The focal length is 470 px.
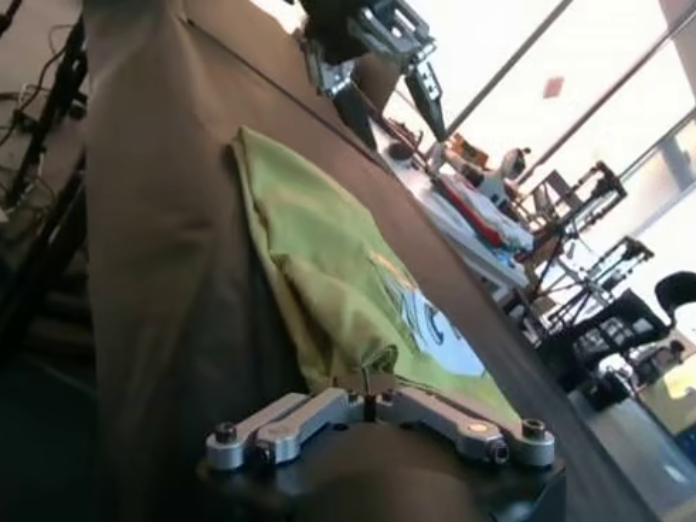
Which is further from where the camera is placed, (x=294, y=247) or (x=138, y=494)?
(x=294, y=247)

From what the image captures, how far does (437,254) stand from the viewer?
72.1cm

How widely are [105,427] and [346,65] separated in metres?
0.323

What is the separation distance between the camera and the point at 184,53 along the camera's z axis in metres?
0.522

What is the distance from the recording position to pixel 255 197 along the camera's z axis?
1.131 ft

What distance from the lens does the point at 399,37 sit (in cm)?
32.3

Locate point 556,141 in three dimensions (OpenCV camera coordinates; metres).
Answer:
(2.271, -1.303, 5.117)

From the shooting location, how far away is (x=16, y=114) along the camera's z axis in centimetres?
126.4

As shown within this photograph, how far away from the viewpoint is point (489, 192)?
3.171 metres

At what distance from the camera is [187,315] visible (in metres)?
0.224

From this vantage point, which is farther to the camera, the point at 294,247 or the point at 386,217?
the point at 386,217

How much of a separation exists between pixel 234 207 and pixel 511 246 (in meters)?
1.053

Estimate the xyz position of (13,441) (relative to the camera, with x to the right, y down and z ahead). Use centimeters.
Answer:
(-52.0, 28.1, 70.6)

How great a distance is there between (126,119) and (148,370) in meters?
0.230

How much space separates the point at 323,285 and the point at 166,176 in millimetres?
131

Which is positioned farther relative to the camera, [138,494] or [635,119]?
[635,119]

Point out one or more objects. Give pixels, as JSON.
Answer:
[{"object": "shirt", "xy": [339, 268]}]

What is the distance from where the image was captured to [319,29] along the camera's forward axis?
372 millimetres
